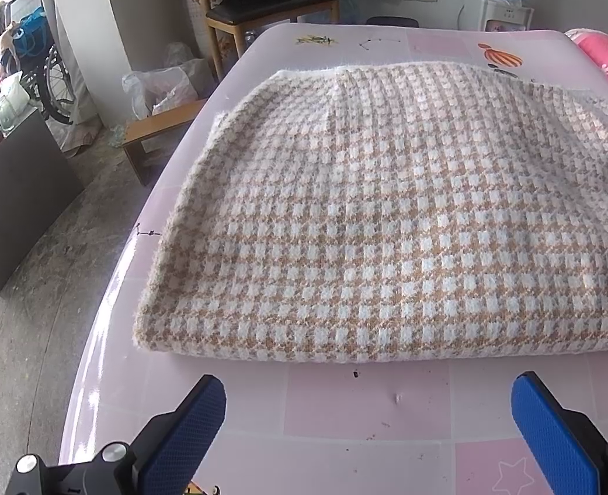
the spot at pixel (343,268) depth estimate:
214 mm.
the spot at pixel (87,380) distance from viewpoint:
227 mm.
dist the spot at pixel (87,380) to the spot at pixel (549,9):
2176 mm.
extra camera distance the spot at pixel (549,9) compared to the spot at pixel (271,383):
1023 mm.
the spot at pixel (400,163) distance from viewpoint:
237 mm.
